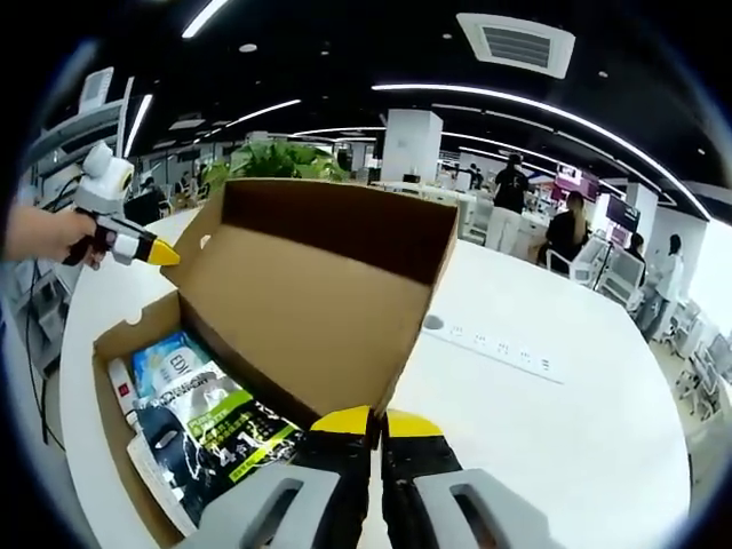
* **the white desk at pixel (549, 435) depth (m):** 0.2
* **measured depth of the spot at (509, 251) (m):** 2.4
* **the spot at (257, 277)-to-spot at (299, 103) depth gap (m):** 3.7
* **depth reading for the spot at (416, 187) (m):** 3.3
* **measured depth of the spot at (516, 231) (m):** 2.3
* **dist the spot at (238, 391) to the white desk at pixel (549, 435) (m):** 0.3
* **the spot at (238, 391) distance to camera (m):** 0.2
